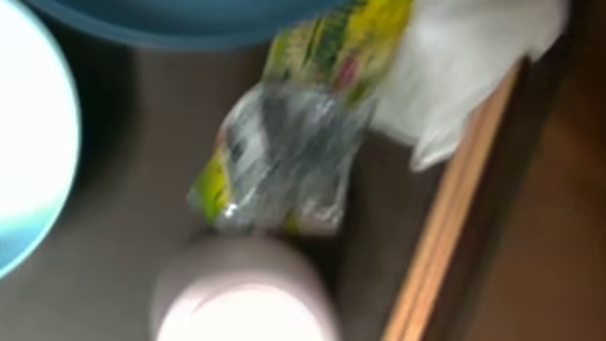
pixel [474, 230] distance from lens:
11.3 inches
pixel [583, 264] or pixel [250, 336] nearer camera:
pixel [250, 336]
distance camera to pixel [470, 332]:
11.3 inches
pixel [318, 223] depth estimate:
9.7 inches
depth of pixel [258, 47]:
11.2 inches
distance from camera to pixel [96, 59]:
10.7 inches
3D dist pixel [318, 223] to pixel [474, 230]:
3.2 inches
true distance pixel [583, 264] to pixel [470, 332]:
2.4 inches
